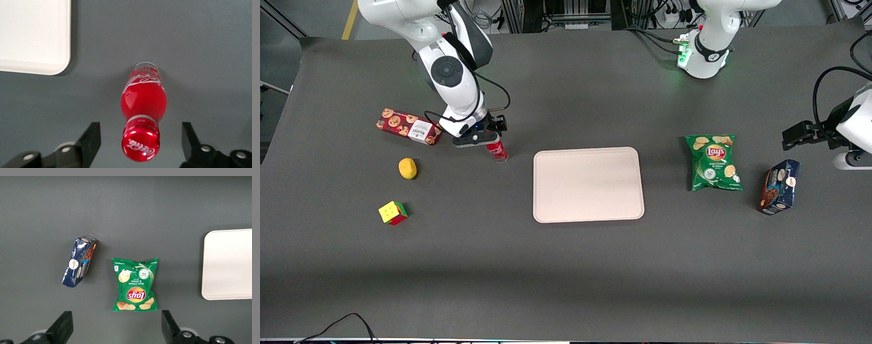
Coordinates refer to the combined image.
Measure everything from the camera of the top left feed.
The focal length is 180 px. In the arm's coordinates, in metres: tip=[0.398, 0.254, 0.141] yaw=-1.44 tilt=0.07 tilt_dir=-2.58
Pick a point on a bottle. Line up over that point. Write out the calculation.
Bottle: at (142, 103)
Where the gripper would land: (138, 128)
Error right in the image ≈ 0.003 m
Error up in the image ≈ 0.018 m
Image right, in the arm's axes = (cos(yaw), sin(yaw)) = (cos(-1.44), sin(-1.44)) = (0.130, -0.991)
Image up, in the arm's axes = (-sin(yaw), cos(yaw)) = (0.991, 0.130)
Move = error right × image right + error up × image up = 0.003 × (0.130, -0.991) + 0.018 × (0.991, 0.130) = (0.018, -0.001) m
Target = tip + move = (0.398, 0.254) + (0.018, -0.001) = (0.416, 0.253) m
Length of the move = √(0.018² + (-0.001)²) = 0.018 m
Lined up before moving (within 0.02 m)? 0.018 < 0.02, so yes
